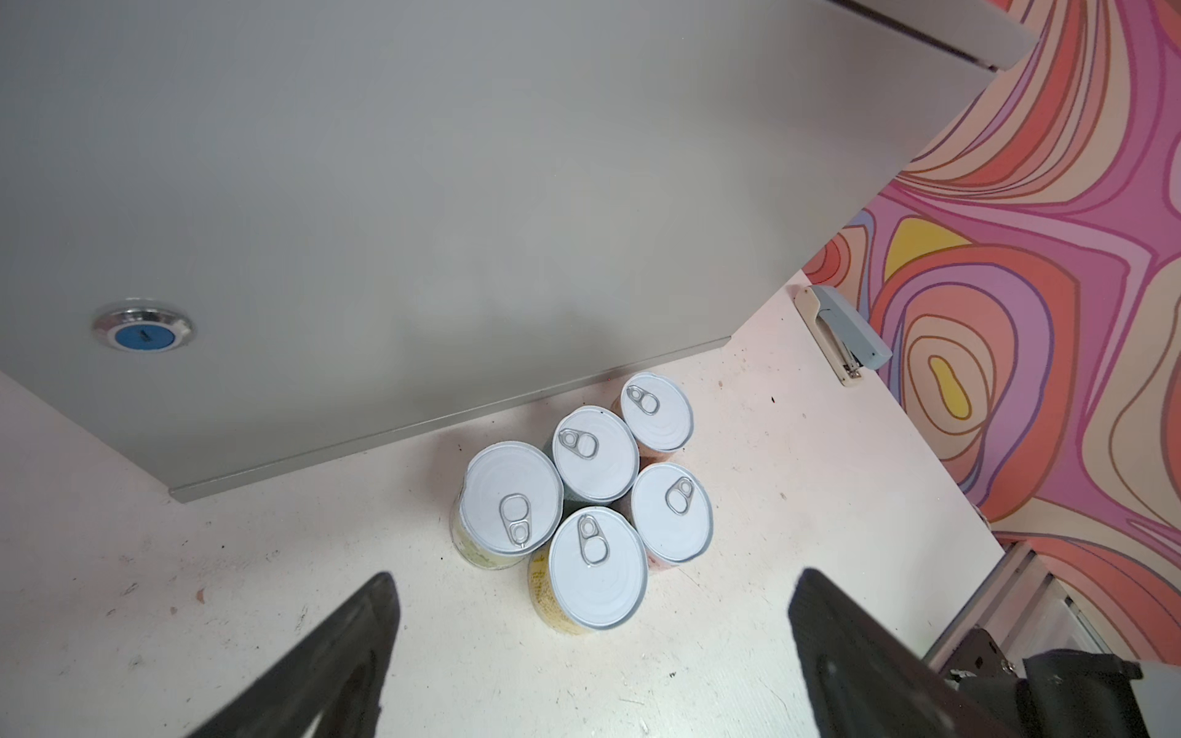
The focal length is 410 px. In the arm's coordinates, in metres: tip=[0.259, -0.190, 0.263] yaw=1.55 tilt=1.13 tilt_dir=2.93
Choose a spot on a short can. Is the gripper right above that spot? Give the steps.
Short can: pixel (506, 513)
Going straight down, the gripper lands at: (453, 656)
Offset right in the picture ~ 0.014 m
Offset up in the picture ~ 0.074 m
Picture right, in the arm's axes = (cos(yaw), sin(yaw)) = (cos(1.55), sin(1.55)) = (0.021, 1.000)
Picture up, in the arm's axes = (-sin(yaw), cos(yaw)) = (-1.000, 0.021)
Move = offset right * picture right + offset up * picture up = 0.014 * (0.021, 1.000) + 0.074 * (-1.000, 0.021) = (-0.074, 0.016) m
New position = tip + move = (0.259, -0.190) + (-0.074, 0.016) = (0.185, -0.174) m
Distance to move = sqrt((-0.074)**2 + 0.016**2) = 0.076 m
Lined up (within 0.02 m)? 0.076 >= 0.02, so no
